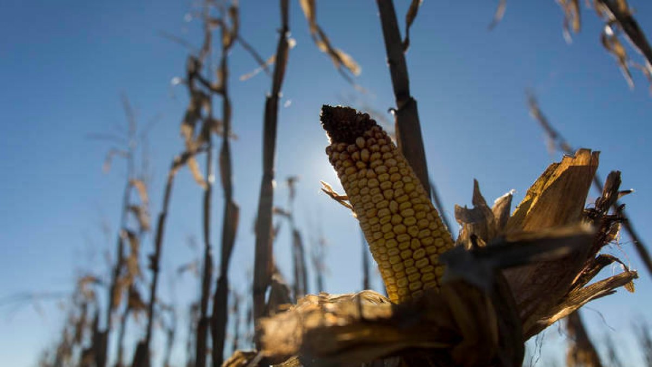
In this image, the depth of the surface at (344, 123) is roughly 37.5 cm.
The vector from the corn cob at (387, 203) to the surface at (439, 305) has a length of 8.7 cm.
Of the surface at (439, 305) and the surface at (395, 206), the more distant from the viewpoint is the surface at (395, 206).
